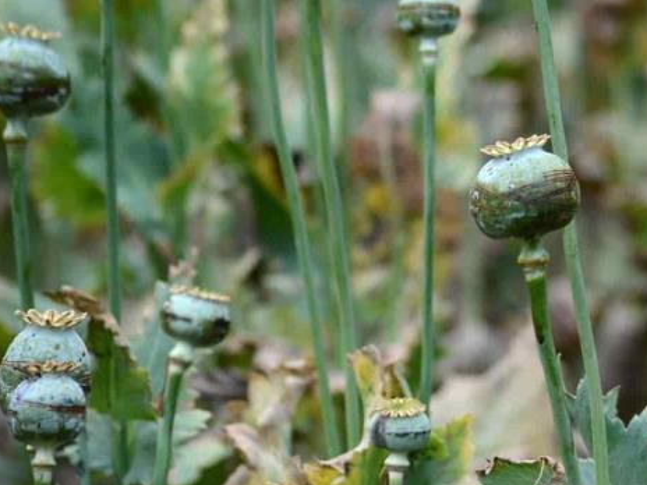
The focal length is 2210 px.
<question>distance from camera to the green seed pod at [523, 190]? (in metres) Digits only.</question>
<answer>0.809</answer>
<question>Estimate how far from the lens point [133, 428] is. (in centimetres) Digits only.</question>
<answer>107.0</answer>
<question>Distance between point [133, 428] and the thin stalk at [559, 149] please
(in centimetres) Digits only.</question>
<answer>30.6</answer>
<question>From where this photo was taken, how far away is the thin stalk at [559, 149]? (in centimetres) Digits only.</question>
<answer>89.2</answer>
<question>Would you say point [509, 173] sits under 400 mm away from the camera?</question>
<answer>No</answer>
